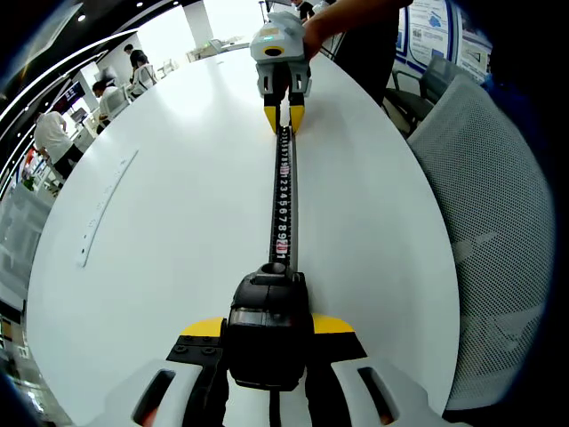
As for point [175, 318] and point [148, 156], the farther away is point [148, 156].
In this photo, of point [208, 183] and point [411, 257], the more distant one is point [208, 183].
The distance between the camera and point [142, 115] comes out to 0.516 meters.
A string stretched from point [237, 110] to point [148, 156] would measure 0.221 meters.
Of point [302, 153] and point [237, 110], the lower depth value goes to point [302, 153].
